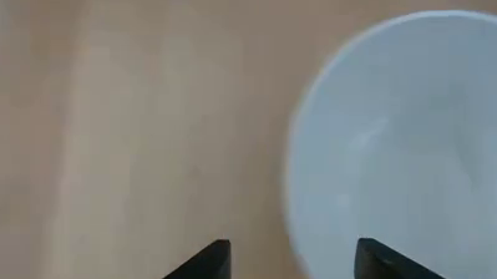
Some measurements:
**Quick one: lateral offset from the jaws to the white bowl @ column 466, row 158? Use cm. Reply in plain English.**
Compared with the fingertips, the white bowl @ column 466, row 158 sits off to the side by 11.6 centimeters right.

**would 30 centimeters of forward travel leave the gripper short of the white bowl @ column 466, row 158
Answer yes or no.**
no

